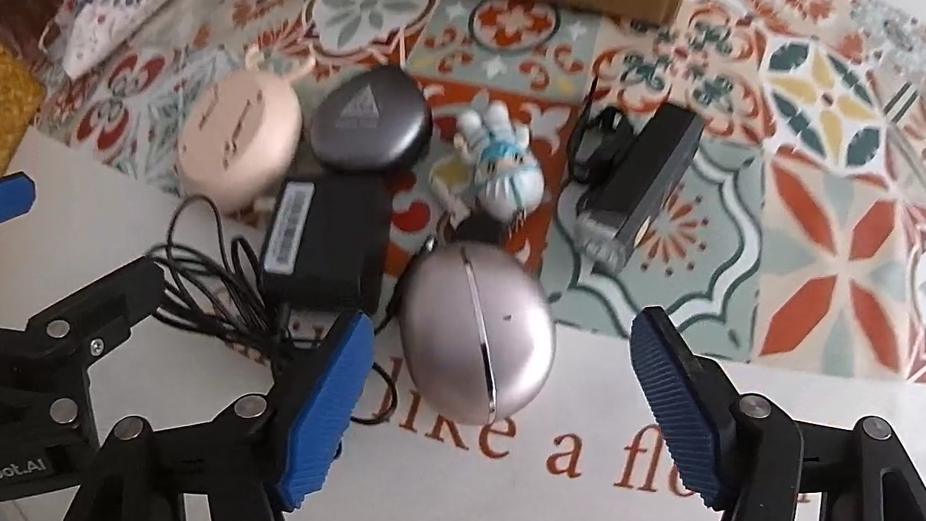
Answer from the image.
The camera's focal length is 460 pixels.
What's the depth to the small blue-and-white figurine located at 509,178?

Close to 7 inches.

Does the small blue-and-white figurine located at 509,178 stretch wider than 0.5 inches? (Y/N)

Y

